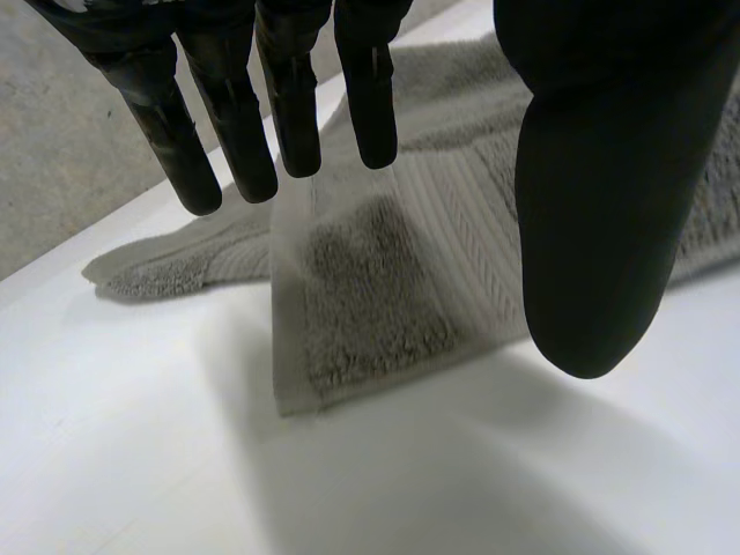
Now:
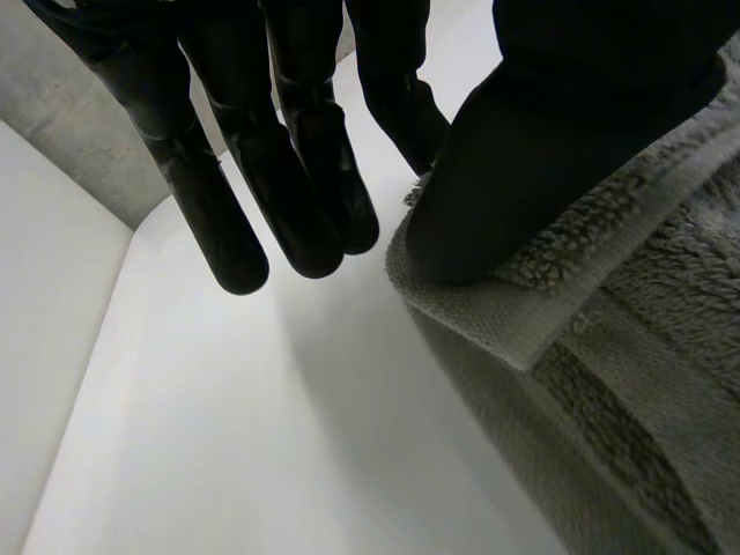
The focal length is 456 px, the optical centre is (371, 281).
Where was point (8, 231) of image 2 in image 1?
out of view
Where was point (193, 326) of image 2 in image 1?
out of view
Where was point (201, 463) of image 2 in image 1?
out of view
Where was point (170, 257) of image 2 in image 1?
out of view
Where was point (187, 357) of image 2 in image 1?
out of view
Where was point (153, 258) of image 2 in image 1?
out of view
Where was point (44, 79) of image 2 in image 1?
out of view
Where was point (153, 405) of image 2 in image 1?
out of view
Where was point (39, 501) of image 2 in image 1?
out of view
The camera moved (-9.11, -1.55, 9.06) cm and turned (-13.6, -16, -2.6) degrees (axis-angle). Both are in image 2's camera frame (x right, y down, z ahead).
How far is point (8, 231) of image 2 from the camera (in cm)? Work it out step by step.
Match in image 1: out of view, so can't triangulate
Estimated depth ≈ 36.7 cm
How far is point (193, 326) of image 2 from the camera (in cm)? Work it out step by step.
Match in image 1: out of view, so can't triangulate
Estimated depth ≈ 27.2 cm
